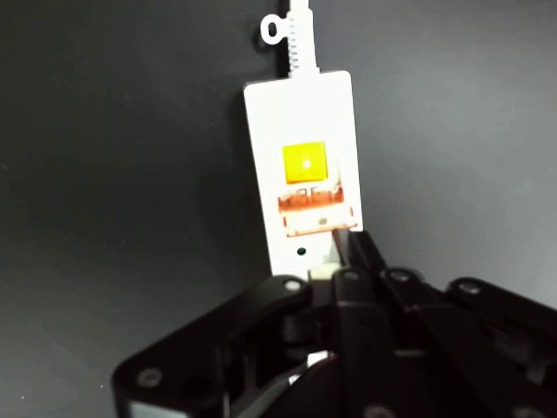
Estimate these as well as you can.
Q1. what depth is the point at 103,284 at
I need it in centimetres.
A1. Roughly 25.2 centimetres

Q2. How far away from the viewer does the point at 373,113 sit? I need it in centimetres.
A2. Roughly 23.3 centimetres

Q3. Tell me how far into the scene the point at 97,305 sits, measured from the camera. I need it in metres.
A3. Roughly 0.256 metres

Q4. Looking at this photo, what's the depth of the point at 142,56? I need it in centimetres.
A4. Roughly 21.6 centimetres

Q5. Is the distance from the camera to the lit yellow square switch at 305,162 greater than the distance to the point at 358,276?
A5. Yes

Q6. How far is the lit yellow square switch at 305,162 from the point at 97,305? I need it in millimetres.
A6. Roughly 154 millimetres

